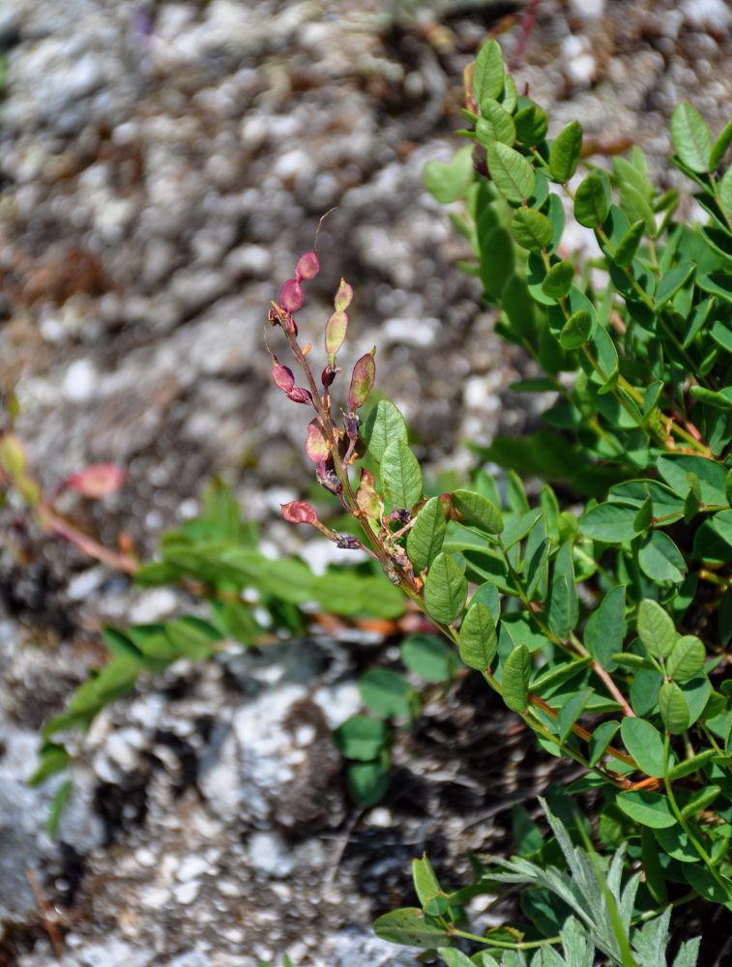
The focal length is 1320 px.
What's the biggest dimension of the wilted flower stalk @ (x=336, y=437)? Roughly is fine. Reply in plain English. Somewhere around 8 cm.
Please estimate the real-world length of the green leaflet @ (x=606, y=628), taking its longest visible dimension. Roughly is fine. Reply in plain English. Probably 2 cm.
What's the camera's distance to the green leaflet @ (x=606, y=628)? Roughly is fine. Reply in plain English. Roughly 35 cm from the viewpoint.
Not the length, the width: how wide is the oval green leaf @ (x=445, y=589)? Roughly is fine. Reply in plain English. 1 cm or so.
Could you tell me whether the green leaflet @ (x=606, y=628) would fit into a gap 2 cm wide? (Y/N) Y.
